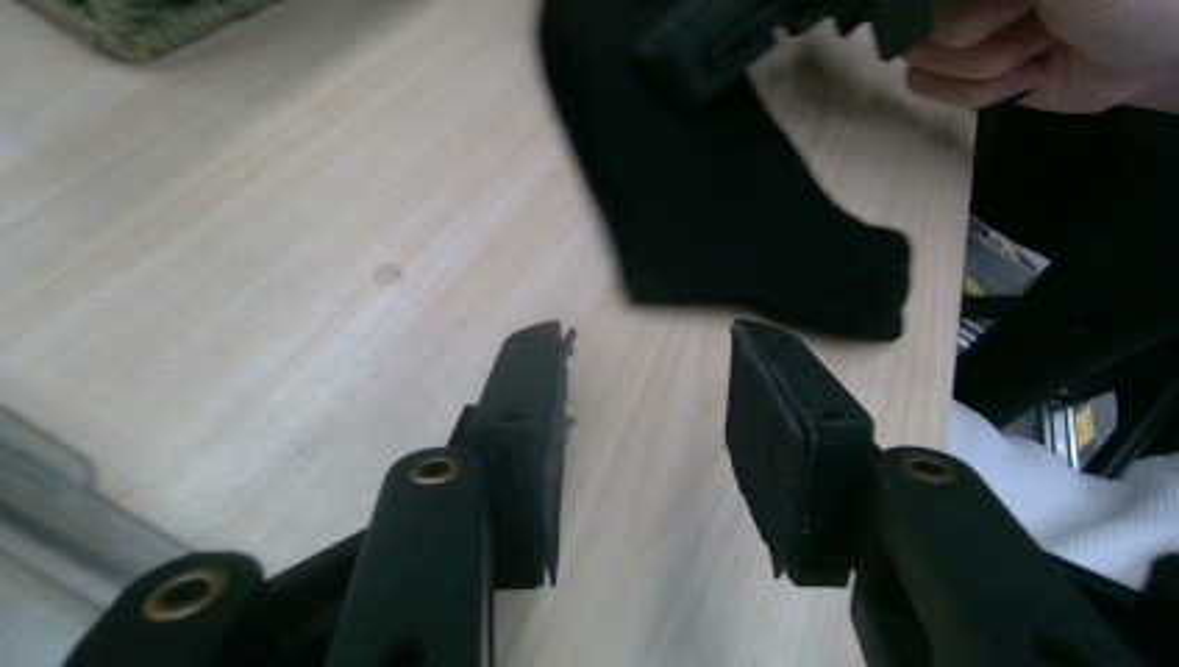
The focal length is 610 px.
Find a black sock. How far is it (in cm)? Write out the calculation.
Position in the image: (729, 232)
Edges: (543, 42), (832, 331)
Size in the image = √((832 − 543)² + (331 − 42)²) = 409 px
Physical size ≈ 13.1 cm
Depth = focal length × physical size ÷ size in the image = 610 × 13.1 ÷ 409 = 19.5 cm
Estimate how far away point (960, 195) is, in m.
0.247
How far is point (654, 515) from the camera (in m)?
0.132
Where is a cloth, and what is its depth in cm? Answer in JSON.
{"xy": [1102, 521], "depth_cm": 25.4}
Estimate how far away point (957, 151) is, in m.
0.266
